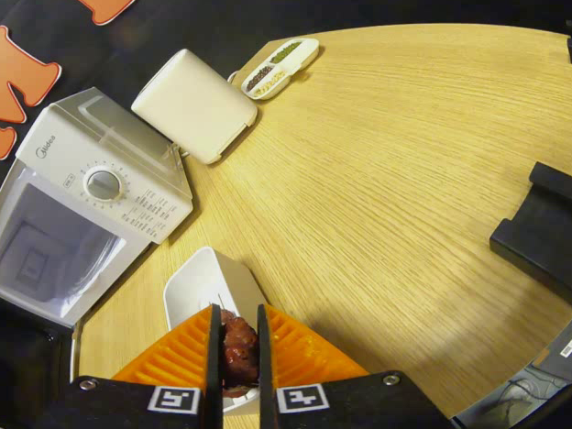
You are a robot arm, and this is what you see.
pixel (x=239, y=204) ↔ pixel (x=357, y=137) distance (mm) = 156
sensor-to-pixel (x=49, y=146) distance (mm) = 235
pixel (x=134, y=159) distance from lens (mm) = 310
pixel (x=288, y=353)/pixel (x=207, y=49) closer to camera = pixel (x=288, y=353)
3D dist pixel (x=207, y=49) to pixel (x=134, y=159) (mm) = 529
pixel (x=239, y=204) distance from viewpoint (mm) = 338
